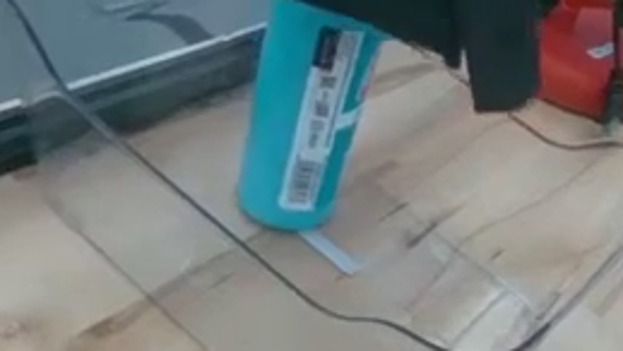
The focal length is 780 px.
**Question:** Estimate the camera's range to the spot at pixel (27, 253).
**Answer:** 0.367 meters

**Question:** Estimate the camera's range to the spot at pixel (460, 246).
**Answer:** 0.422 meters

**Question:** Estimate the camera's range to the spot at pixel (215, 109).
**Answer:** 0.466 meters

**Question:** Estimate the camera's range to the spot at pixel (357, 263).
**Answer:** 0.398 meters

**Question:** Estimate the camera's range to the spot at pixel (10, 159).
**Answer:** 0.403 meters

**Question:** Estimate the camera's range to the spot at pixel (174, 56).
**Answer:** 0.461 meters

